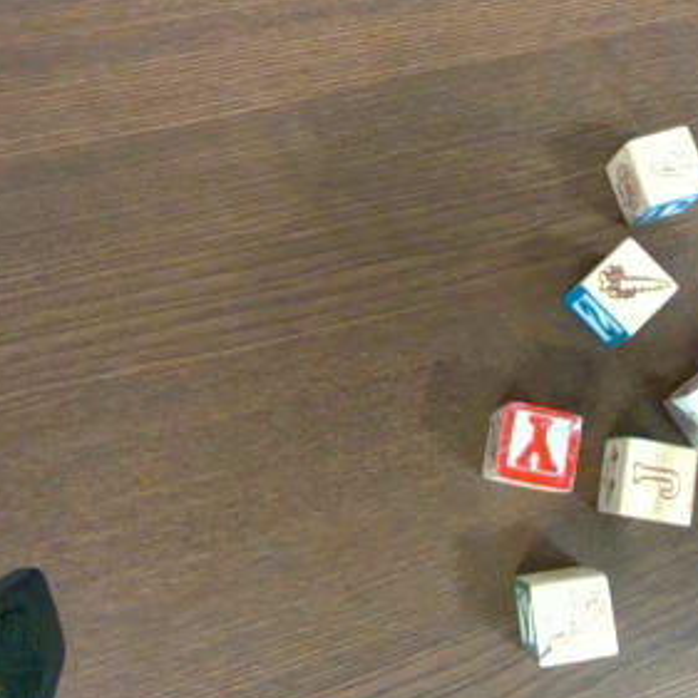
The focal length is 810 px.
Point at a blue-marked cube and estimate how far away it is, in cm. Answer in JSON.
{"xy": [624, 289], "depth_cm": 33.1}
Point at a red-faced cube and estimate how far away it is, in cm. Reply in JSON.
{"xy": [532, 450], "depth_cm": 31.2}
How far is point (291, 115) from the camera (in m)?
0.359
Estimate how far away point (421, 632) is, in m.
0.322
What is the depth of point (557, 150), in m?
0.374
